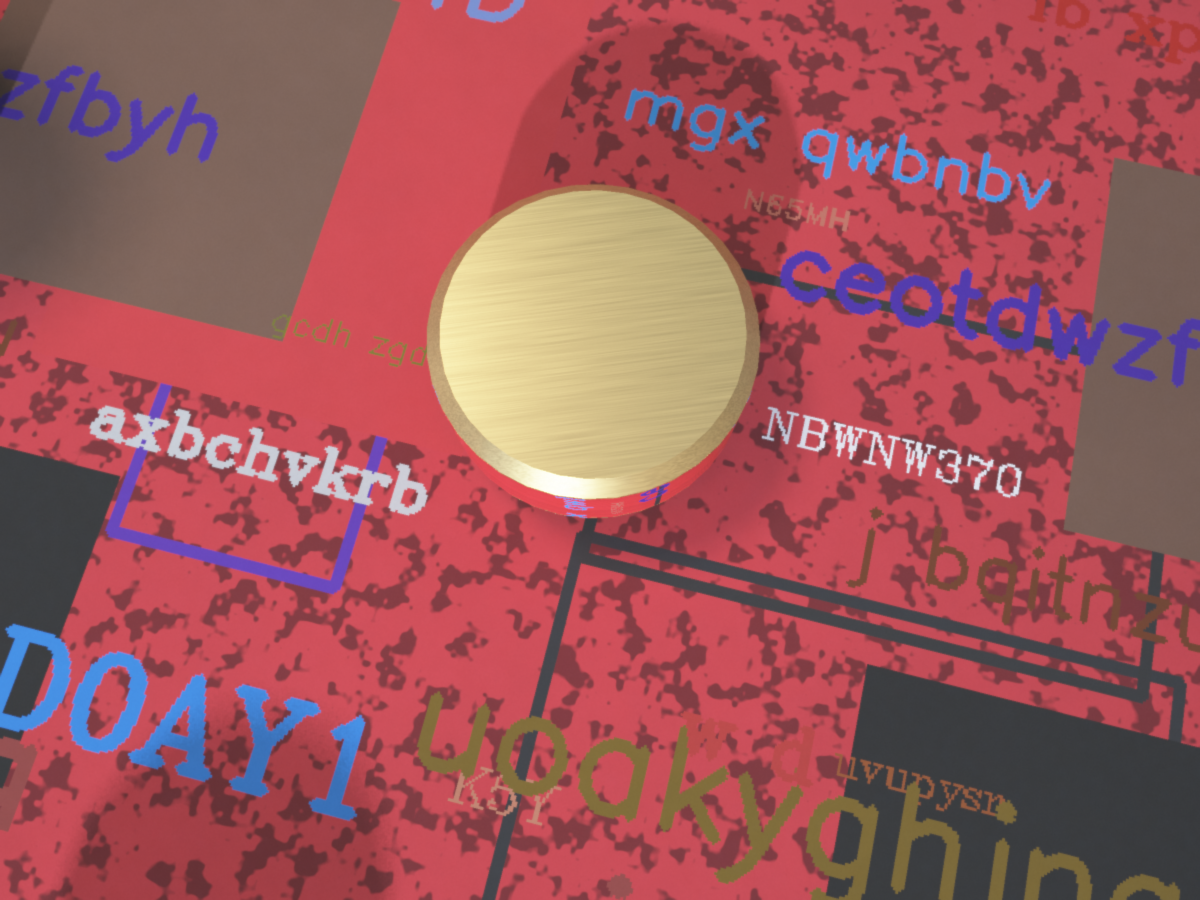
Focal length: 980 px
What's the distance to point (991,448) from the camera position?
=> 10.8 inches
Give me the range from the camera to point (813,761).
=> 10.0 inches
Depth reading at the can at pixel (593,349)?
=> 9.6 inches
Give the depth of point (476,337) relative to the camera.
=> 9.7 inches
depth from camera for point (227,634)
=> 10.3 inches
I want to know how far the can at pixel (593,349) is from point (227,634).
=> 4.9 inches
